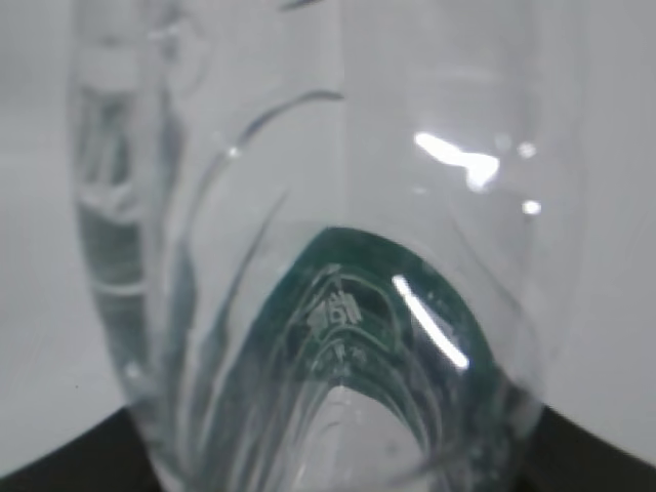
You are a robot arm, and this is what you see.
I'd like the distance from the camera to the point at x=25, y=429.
8.5 in
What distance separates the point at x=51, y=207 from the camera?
8.5 in
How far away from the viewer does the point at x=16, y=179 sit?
7.7 in
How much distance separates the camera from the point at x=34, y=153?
8.0 in
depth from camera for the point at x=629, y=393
13.9 in
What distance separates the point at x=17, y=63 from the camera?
7.5 in
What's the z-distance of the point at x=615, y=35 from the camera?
14.6 in
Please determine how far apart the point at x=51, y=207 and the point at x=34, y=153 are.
1.0 in
